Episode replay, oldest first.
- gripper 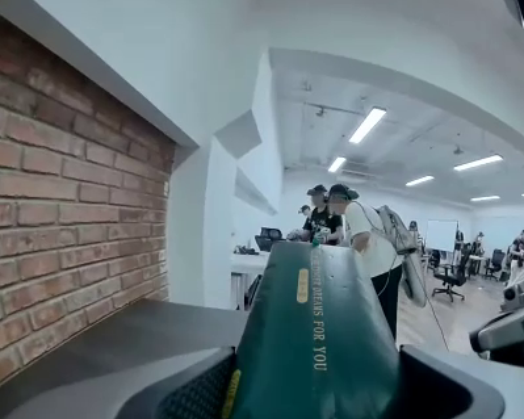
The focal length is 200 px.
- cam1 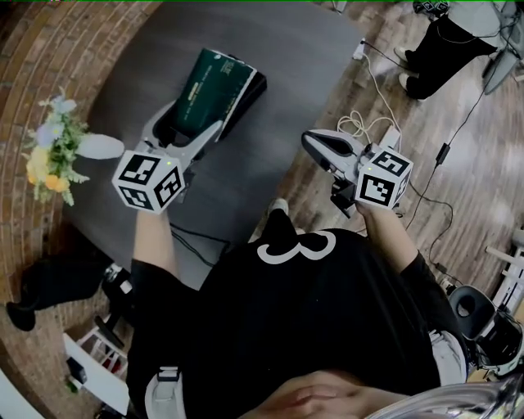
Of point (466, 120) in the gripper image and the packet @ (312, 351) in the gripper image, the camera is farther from point (466, 120) in the gripper image.
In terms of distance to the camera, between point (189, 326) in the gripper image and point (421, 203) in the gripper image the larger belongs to point (421, 203) in the gripper image.
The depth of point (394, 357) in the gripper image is 6.0 centimetres.
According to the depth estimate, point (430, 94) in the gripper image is 98.0 centimetres from the camera.
